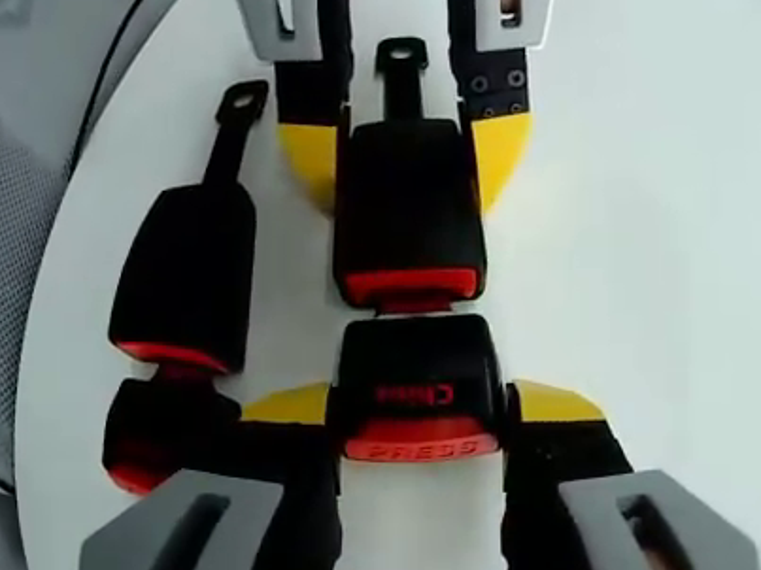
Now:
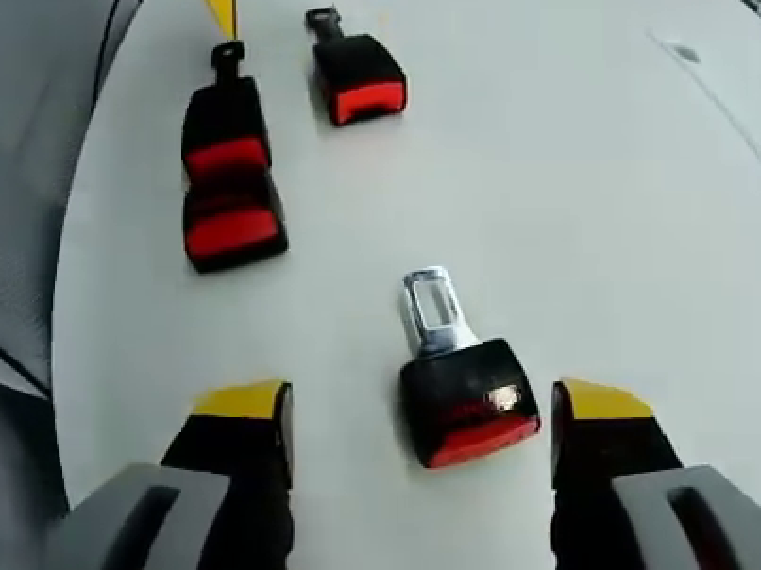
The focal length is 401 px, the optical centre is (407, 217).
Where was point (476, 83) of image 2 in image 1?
[625, 233]
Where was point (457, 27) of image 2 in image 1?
[608, 99]
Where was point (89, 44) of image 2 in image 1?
[95, 57]
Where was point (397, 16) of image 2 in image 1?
hidden
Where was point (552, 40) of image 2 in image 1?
[735, 141]
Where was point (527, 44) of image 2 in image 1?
[704, 146]
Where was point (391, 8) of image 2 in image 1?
hidden
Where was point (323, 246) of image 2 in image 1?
hidden
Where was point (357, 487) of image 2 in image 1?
out of view
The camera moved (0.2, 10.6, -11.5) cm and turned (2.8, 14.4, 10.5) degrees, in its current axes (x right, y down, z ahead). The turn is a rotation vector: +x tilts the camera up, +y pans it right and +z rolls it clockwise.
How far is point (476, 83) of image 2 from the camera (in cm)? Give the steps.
In image 1: (625, 233)
Lens distortion: too large to triangulate
Depth by eye ≈ 29.9 cm
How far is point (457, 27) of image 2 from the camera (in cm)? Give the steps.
In image 1: (608, 99)
Lens distortion: too large to triangulate
Depth by eye ≈ 35.0 cm
